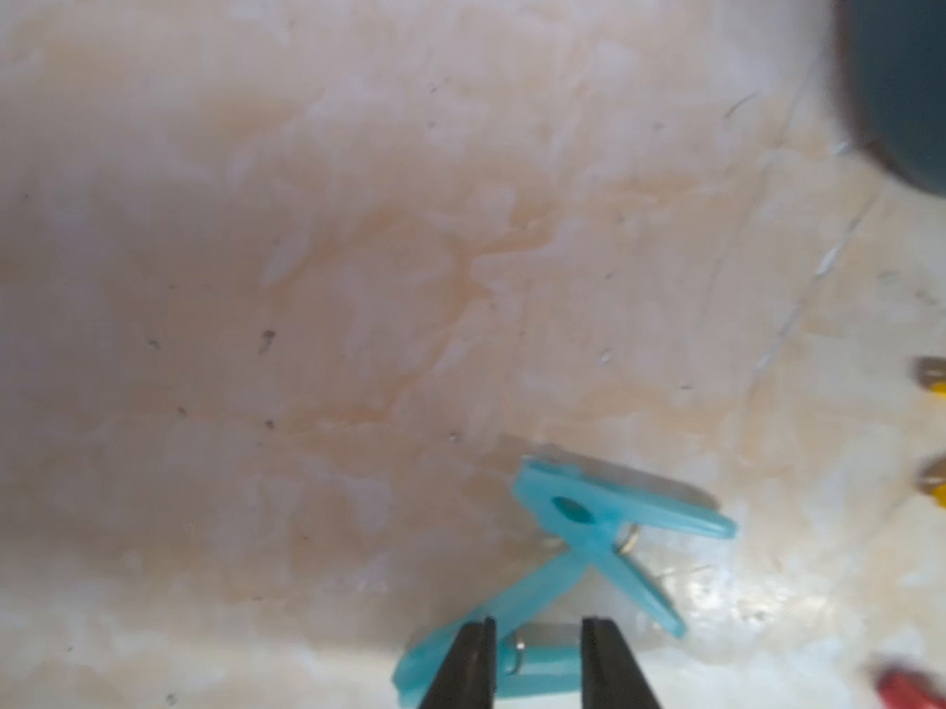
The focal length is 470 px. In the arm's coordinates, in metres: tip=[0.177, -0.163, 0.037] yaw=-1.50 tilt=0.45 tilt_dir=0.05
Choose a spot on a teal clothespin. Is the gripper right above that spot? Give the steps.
Teal clothespin: pixel (580, 508)
Going straight down, the gripper lands at: (533, 580)
Error right in the image ~ 0.011 m
Error up in the image ~ 0.019 m
Image right, in the arm's axes = (cos(yaw), sin(yaw)) = (cos(-1.50), sin(-1.50)) = (0.071, -0.997)
Image up, in the arm's axes = (-sin(yaw), cos(yaw)) = (0.997, 0.071)
Move = error right * image right + error up * image up = 0.011 * (0.071, -0.997) + 0.019 * (0.997, 0.071) = (0.020, -0.010) m
Target = tip + move = (0.177, -0.163) + (0.020, -0.010) = (0.197, -0.173) m
Distance to move = sqrt(0.020**2 + (-0.010)**2) = 0.022 m
Lined up (within 0.02 m)? 0.022 >= 0.02, so no
